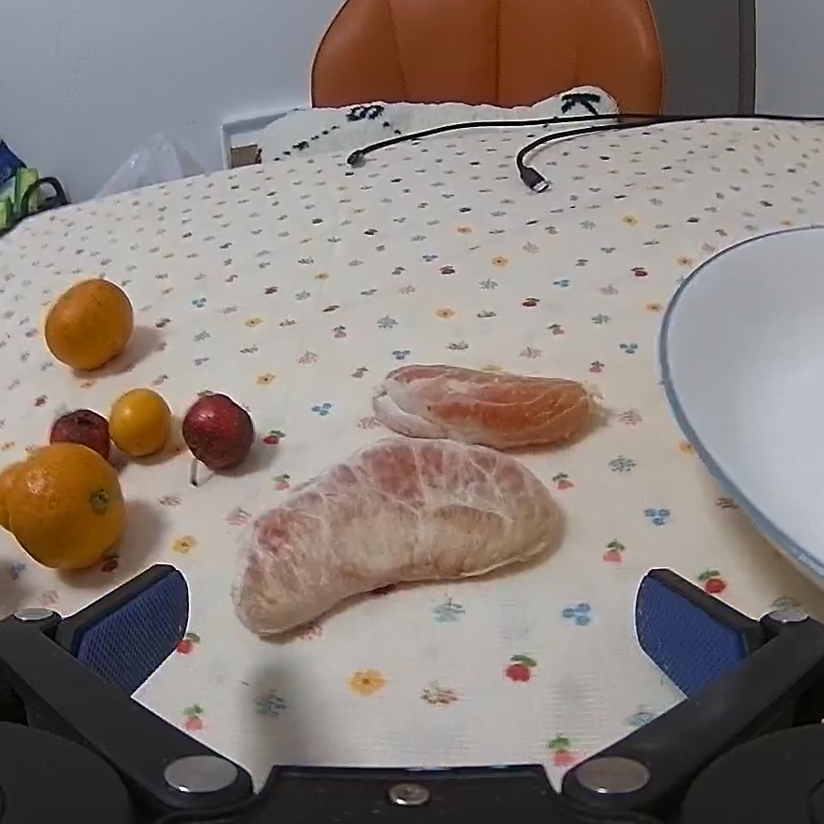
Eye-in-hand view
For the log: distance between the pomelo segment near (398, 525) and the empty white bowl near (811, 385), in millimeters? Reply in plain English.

Straight-line distance, the pomelo segment near (398, 525) to the empty white bowl near (811, 385): 151 mm.

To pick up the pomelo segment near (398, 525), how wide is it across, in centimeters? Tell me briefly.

In reality, the pomelo segment near (398, 525) is 4.1 cm wide.

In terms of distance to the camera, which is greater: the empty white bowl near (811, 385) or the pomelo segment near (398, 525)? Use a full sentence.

Seen from the camera, of the empty white bowl near (811, 385) and the pomelo segment near (398, 525) the further one is the empty white bowl.

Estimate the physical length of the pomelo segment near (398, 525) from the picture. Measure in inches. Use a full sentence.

The estimated length of the pomelo segment near (398, 525) is 3.3 in.

